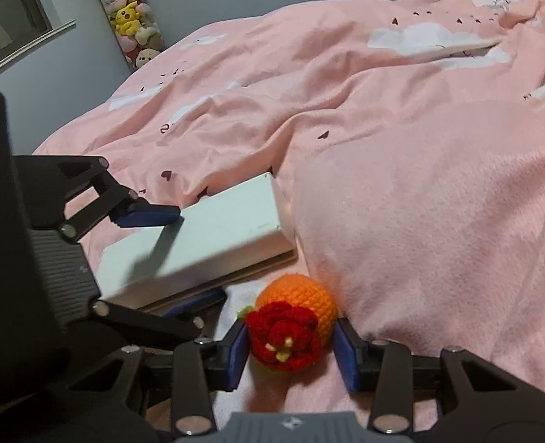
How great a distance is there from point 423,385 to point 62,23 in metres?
2.184

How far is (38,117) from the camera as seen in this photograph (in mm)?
1353

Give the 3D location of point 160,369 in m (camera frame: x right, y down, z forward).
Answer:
(-0.032, 0.041, 0.084)

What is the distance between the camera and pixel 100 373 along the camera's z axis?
0.247ft

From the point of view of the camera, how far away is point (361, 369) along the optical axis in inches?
3.65

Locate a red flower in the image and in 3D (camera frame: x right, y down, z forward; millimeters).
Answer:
(295,327), at (9, 41, 125)

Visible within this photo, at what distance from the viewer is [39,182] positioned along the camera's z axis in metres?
0.134

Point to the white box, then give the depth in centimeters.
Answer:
(218, 233), 20.5 centimeters

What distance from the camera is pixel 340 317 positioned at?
0.139 m

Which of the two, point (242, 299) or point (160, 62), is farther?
point (160, 62)

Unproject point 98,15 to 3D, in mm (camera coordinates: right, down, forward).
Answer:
(-1107, -1320, 1616)

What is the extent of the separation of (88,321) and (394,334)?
0.409 ft

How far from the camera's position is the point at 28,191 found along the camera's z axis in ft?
0.418

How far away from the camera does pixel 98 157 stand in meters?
0.179

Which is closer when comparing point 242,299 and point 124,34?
point 242,299

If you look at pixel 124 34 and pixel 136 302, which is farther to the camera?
pixel 124 34

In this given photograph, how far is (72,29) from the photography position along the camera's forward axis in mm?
1466

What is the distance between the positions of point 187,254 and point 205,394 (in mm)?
143

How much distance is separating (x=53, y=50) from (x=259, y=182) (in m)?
1.910
